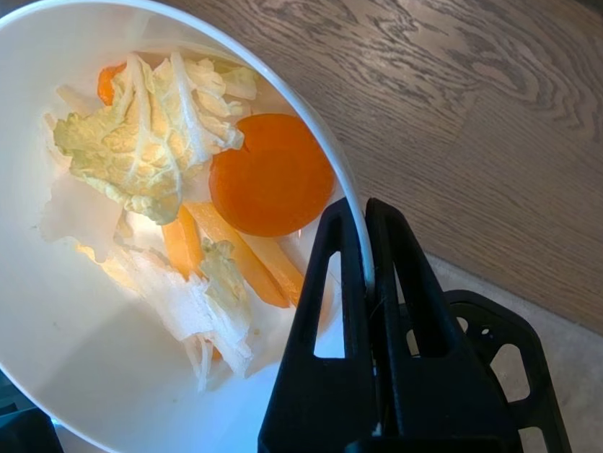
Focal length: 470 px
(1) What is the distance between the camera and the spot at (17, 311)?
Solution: 0.149 meters.
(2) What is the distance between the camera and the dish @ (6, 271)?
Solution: 0.148 meters.
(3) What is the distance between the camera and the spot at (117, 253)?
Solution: 0.163 meters.
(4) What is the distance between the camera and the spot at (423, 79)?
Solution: 0.707 meters.
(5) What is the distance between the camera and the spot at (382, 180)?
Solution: 0.752 meters.
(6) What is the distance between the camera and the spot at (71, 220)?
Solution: 0.154 meters.
